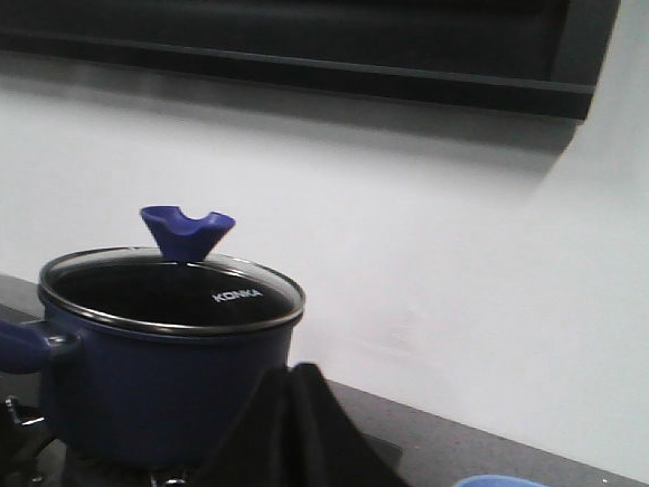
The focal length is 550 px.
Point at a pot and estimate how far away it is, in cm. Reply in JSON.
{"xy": [150, 349], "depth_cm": 28.6}
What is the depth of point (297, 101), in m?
0.589
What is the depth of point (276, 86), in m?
0.587
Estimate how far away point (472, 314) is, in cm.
54.2
